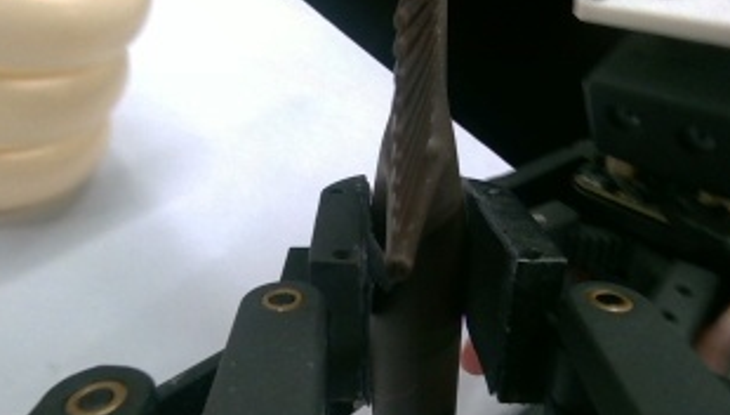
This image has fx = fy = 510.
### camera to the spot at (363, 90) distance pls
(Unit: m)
0.436 meters

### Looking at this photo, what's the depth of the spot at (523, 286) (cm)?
7.5 centimeters

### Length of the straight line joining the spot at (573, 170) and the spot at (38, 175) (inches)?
7.6 inches

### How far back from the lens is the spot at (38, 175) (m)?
0.188 meters

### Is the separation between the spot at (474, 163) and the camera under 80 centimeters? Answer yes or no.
yes

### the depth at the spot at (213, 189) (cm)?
26.5 centimeters

